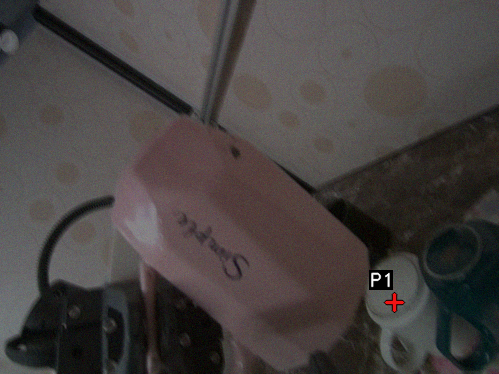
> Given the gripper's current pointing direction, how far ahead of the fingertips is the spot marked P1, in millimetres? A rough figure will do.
Approximately 143 millimeters
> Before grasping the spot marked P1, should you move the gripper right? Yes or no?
Yes
